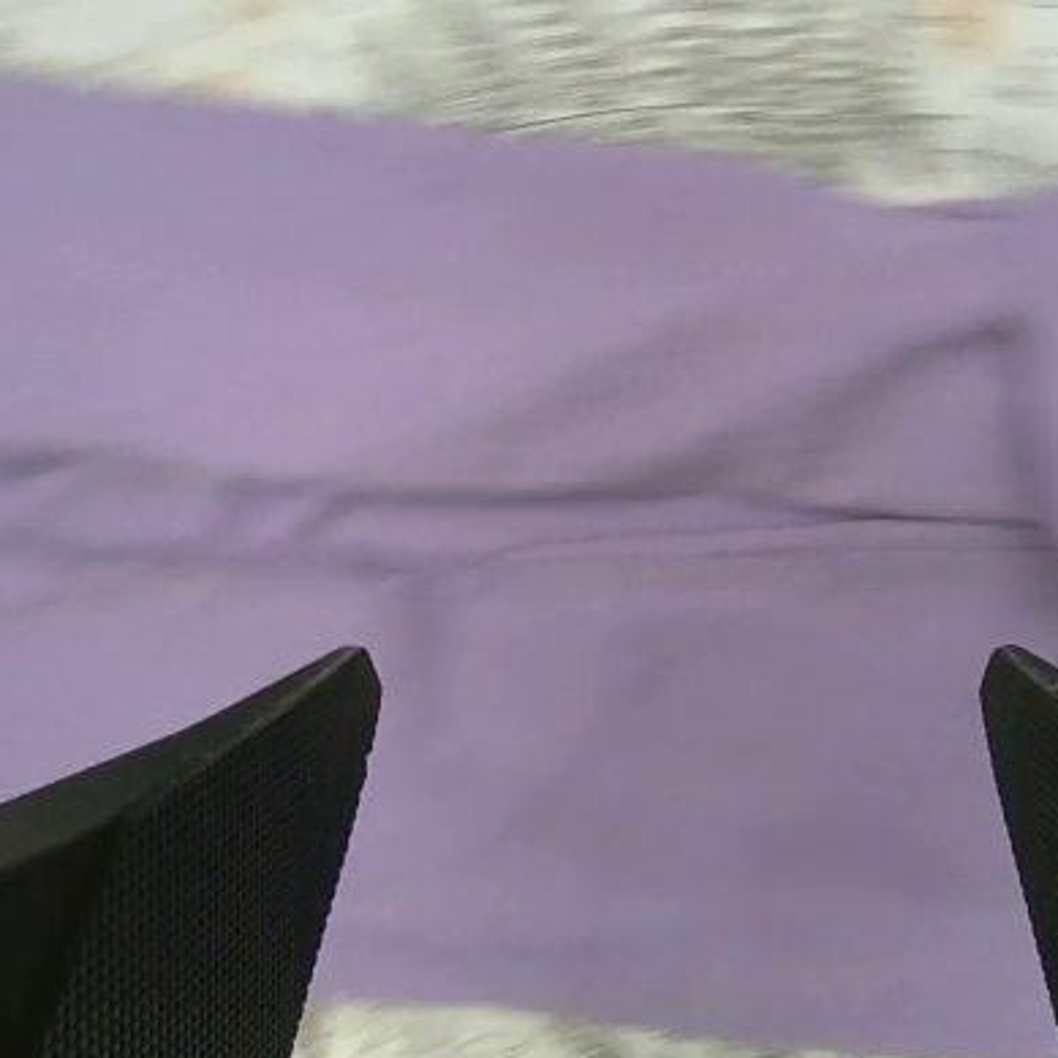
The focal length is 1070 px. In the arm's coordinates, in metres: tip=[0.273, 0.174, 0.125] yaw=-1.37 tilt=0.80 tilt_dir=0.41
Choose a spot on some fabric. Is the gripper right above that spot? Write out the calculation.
Fabric: pixel (675, 466)
Spot straight below the gripper: (781, 568)
Offset right in the image: about -0.026 m
Offset up in the image: about 0.025 m
Image right, in the arm's axes = (cos(yaw), sin(yaw)) = (cos(-1.37), sin(-1.37)) = (0.199, -0.980)
Image up, in the arm's axes = (-sin(yaw), cos(yaw)) = (0.980, 0.199)
Move = offset right * image right + offset up * image up = -0.026 * (0.199, -0.980) + 0.025 * (0.980, 0.199) = (0.019, 0.030) m
Goal = tip + move = (0.273, 0.174) + (0.019, 0.030) = (0.292, 0.204) m
Distance to move = sqrt(0.019^2 + 0.030^2) = 0.036 m
Lined up (within 0.02 m)? 0.036 >= 0.02, so no
